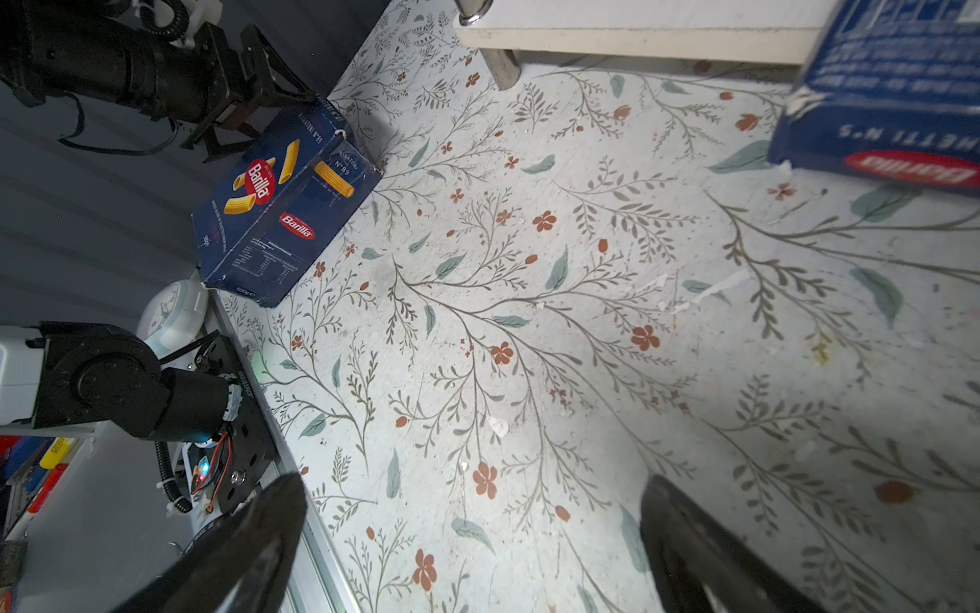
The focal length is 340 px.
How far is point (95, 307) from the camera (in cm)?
48.8
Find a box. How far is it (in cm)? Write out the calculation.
Position in the image: (301, 182)
Edge pixels: (212, 287), (347, 125)
Apparent size = √((347 - 212)² + (287 - 125)²) = 211 px
True size ≈ 20.0 cm
Distance from the camera = focal length · true size / apparent size = 340 · 20.0 / 211 = 32.2 cm
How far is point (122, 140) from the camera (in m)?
0.433
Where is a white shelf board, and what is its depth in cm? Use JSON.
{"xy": [740, 30], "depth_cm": 15.7}
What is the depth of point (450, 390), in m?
0.244
